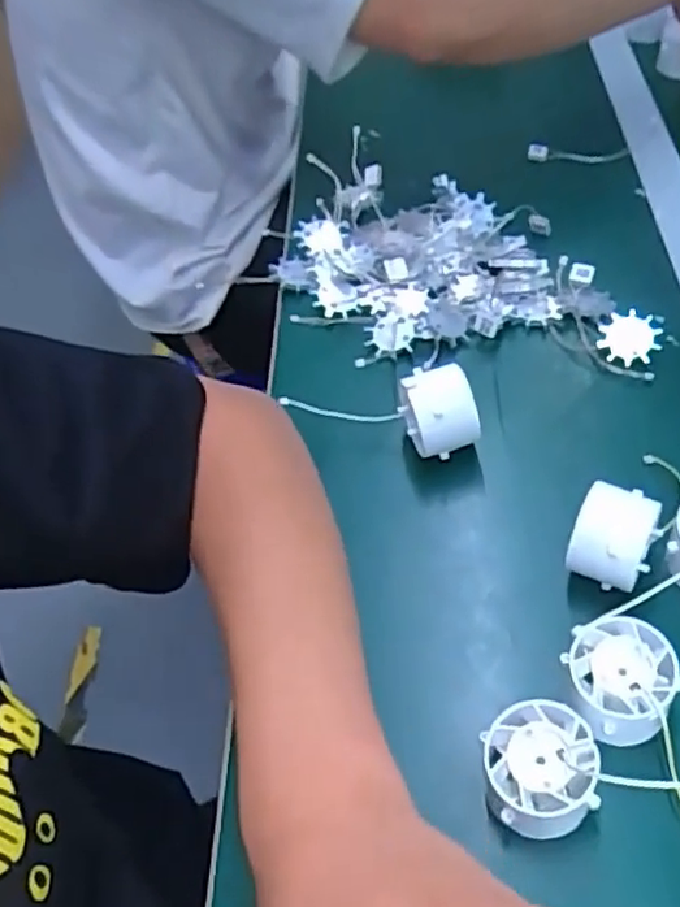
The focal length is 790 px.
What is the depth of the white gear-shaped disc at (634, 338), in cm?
54.2
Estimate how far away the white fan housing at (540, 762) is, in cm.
35.6
